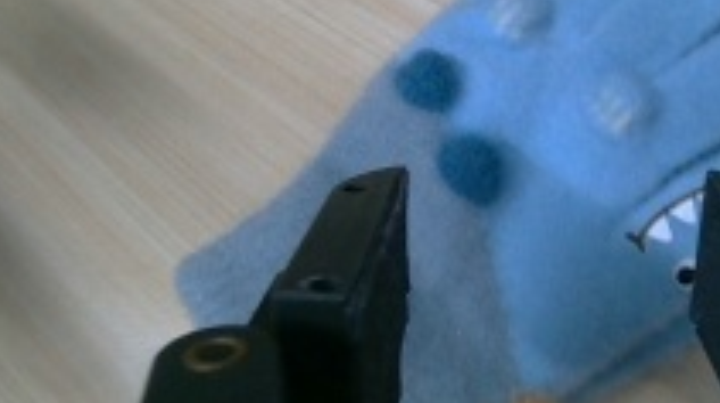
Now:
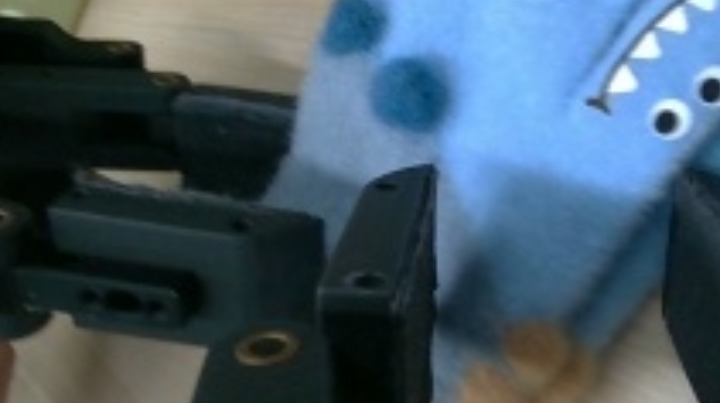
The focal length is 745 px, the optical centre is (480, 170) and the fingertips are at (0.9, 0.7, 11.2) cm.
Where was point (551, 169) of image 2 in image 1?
[585, 279]
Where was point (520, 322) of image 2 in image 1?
[531, 392]
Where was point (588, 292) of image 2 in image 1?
[588, 381]
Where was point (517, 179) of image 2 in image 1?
[556, 279]
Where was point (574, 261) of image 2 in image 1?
[590, 360]
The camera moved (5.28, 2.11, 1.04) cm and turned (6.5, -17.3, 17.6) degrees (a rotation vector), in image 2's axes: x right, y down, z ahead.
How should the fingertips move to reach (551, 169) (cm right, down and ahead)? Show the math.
In image 1: (585, 279)
Lens distortion: small
Without the rotation = (585, 279) rotated by (-6.5, 17.3, -17.6) degrees = (882, 303)
Shift in x = 882 − 551 = 331 px
Pixels from centre = 882 − 480 = 402 px
Depth = (focal length × move right − pixels from centre × move ahead) ÷ shift = (745 × 5.28 − 402 × 1.04) ÷ 331 = (3933.6 − 418.08) ÷ 331 = 3515.52 ÷ 331 = 10.6 cm
Right of the camera = (x − centre x) × depth ÷ focal length = (551 − 480) × 10.6 ÷ 745 = 1.0 cm
Down from the camera = (y − centre y) × depth ÷ focal length = (169 − 170) × 10.6 ÷ 745 = 0.0 cm
From the fingertips = (right, down, depth) − fingertips = (1.0, 0.0, 10.6) − (0.9, 0.7, 11.2) = (0.1, -0.7, -0.6) cm
Between the fingers? yes
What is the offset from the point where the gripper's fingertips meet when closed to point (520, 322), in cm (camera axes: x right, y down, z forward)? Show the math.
In image 1: (531, 392)
Lens distortion: small
Without the rotation = (531, 392) rotated by (-6.5, 17.3, -17.6) degrees = (864, 444)
Shift in x = 864 − 520 = 344 px
Pixels from centre = 864 − 480 = 384 px
Depth = (focal length × move right − pixels from centre × move ahead) ÷ shift = (745 × 5.28 − 384 × 1.04) ÷ 344 = (3933.6 − 399.36) ÷ 344 = 3534.24 ÷ 344 = 10.3 cm
Right of the camera = (x − centre x) × depth ÷ focal length = (520 − 480) × 10.3 ÷ 745 = 0.6 cm
Down from the camera = (y − centre y) × depth ÷ focal length = (322 − 170) × 10.3 ÷ 745 = 2.1 cm
From the fingertips = (right, down, depth) − fingertips = (0.6, 2.1, 10.3) − (0.9, 0.7, 11.2) = (-0.3, 1.4, -0.9) cm
Between the fingers? maybe
